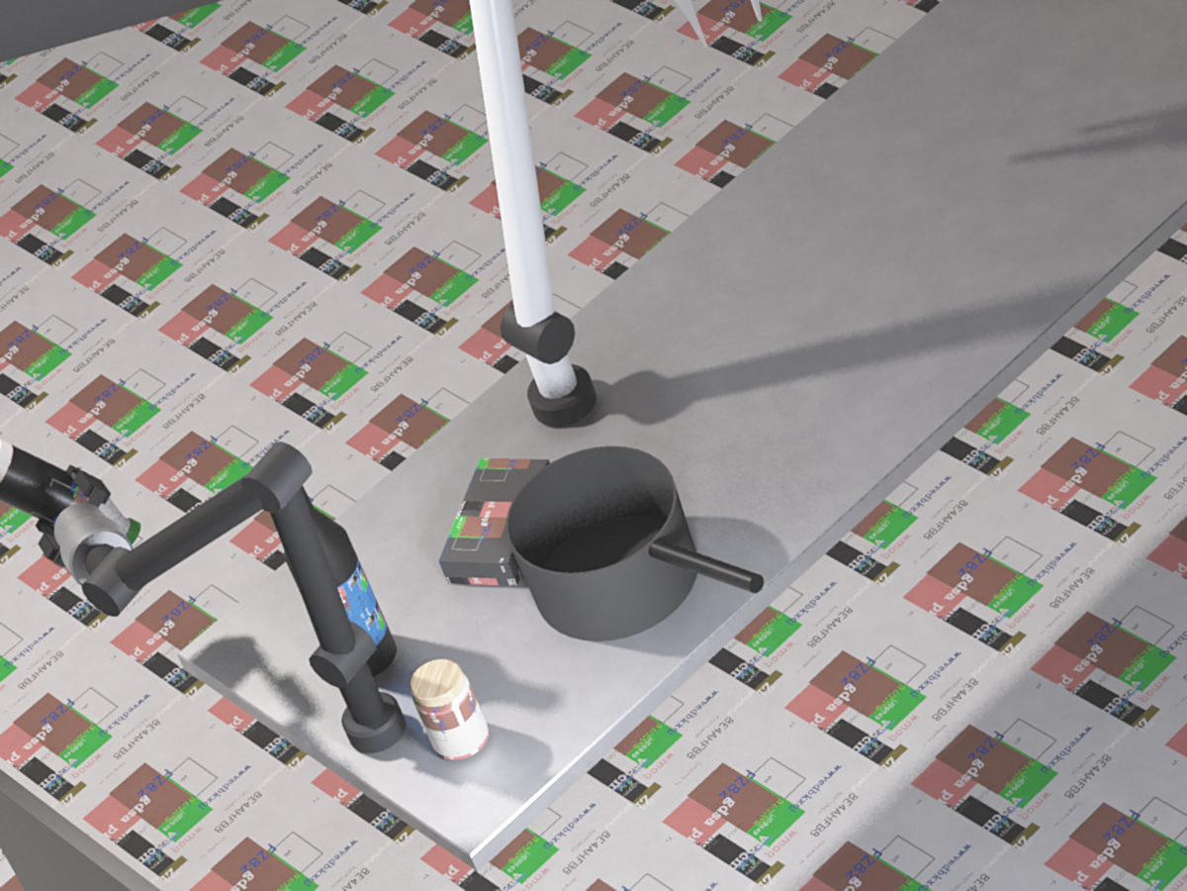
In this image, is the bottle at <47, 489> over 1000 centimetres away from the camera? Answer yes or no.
No
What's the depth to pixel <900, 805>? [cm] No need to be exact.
514 centimetres
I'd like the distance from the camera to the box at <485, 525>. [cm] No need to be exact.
462 centimetres
